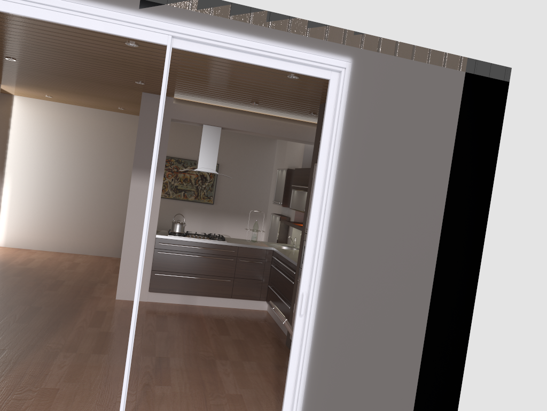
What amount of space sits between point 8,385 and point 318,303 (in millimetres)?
2400

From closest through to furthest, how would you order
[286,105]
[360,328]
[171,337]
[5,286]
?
[360,328] < [171,337] < [286,105] < [5,286]

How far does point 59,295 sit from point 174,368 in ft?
8.34

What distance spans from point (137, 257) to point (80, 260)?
8.48 ft

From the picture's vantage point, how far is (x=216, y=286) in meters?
6.39

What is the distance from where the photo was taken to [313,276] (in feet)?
10.3

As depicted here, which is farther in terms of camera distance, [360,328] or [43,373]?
[43,373]

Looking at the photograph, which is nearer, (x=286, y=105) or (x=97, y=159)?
(x=286, y=105)

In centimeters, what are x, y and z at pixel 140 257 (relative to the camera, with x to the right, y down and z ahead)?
(-81, 32, 288)

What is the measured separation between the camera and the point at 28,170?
8505mm

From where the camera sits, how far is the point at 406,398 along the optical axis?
3.35 m

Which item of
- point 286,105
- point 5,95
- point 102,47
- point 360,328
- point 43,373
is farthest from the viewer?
point 5,95

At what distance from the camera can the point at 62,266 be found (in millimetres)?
7599

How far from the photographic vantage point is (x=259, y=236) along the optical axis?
9592 mm

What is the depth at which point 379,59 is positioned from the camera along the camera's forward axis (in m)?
3.12

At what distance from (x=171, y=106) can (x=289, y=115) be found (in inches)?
60.9

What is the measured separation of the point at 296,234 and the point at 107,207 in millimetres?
3845

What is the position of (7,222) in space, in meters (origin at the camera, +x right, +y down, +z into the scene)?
(-4.77, 0.31, 8.48)

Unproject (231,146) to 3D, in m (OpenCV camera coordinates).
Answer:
(-0.84, -1.15, 9.33)

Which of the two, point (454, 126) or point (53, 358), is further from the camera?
point (53, 358)

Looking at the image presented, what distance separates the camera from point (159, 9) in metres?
2.78

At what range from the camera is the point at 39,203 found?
858 centimetres

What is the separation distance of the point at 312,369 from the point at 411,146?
164cm
